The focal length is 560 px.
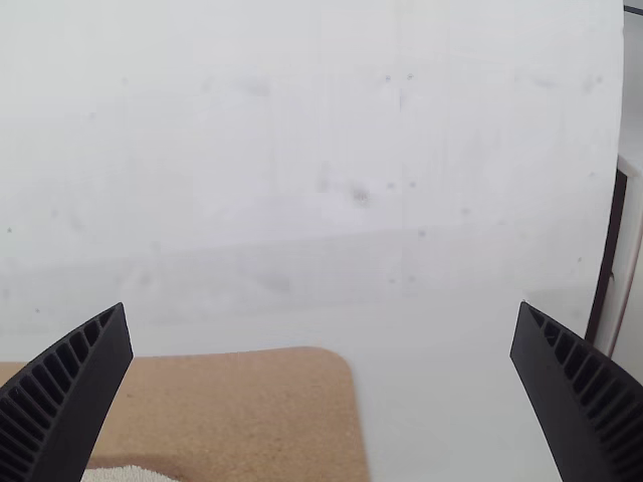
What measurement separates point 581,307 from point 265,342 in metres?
0.62

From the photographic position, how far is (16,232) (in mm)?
690

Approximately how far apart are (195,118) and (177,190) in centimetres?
10.0

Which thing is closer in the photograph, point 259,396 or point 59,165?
point 259,396

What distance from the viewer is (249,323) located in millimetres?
493

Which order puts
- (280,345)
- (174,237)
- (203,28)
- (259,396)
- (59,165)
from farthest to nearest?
(174,237) > (59,165) > (203,28) > (280,345) > (259,396)

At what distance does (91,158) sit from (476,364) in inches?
20.99

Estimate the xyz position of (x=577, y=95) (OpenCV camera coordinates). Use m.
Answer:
(0.348, -0.221, 0.673)

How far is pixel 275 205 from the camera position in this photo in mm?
720

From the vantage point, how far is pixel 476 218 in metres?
0.75

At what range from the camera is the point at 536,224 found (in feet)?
2.51

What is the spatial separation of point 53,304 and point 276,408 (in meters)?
0.53

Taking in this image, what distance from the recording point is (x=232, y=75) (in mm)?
629

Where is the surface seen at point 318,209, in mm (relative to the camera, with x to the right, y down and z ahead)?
(-13, -58, 728)

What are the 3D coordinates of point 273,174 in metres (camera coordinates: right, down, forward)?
(-0.070, -0.101, 0.699)

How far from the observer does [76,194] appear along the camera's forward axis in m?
0.68

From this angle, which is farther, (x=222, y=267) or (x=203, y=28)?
(x=222, y=267)

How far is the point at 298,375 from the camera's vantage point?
0.43m

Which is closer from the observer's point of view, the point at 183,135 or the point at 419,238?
the point at 183,135

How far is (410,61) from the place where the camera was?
0.64 meters

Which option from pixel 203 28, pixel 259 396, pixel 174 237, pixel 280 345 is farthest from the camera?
pixel 174 237

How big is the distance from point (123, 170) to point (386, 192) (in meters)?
0.35

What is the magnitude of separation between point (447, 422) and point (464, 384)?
4.3 centimetres
